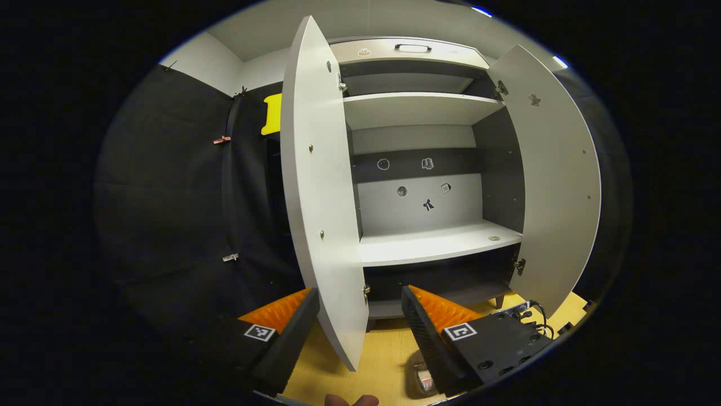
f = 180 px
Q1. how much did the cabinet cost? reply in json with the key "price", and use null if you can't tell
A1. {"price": null}

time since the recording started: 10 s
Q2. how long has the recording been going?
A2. 10 s

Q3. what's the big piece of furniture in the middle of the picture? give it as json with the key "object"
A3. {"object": "cabinet"}

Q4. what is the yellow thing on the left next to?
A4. the open left cabinet door

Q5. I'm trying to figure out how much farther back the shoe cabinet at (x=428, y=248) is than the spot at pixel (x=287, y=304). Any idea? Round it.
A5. 32 centimeters

